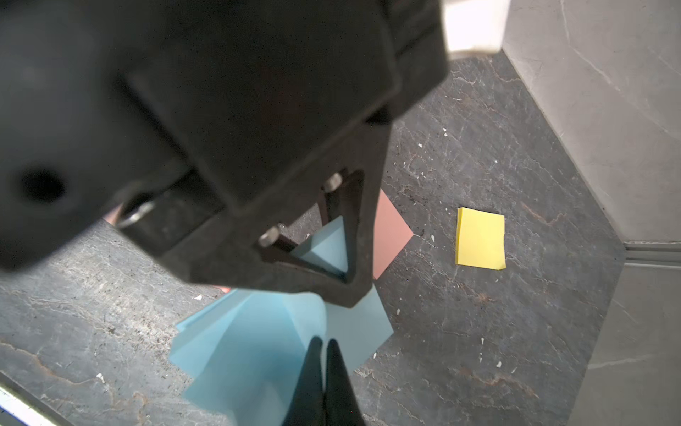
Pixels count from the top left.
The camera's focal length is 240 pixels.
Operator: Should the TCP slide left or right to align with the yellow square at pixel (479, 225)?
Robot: right
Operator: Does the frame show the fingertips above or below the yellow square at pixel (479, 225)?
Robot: below
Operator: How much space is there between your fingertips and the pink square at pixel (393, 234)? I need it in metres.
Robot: 0.220 m
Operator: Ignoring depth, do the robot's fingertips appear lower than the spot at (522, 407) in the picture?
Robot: no
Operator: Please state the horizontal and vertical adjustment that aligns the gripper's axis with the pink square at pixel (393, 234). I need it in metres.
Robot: right 0.080 m / down 0.067 m
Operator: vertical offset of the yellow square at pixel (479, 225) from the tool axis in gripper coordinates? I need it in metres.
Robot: down 0.084 m
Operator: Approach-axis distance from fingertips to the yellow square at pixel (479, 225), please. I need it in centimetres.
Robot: 24.7 cm
